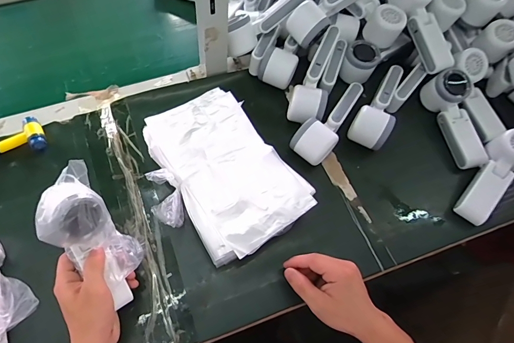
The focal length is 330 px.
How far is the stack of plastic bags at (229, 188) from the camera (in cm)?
47.9
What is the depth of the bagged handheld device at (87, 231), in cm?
39.1
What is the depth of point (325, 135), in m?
0.505
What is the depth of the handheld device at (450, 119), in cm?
54.3
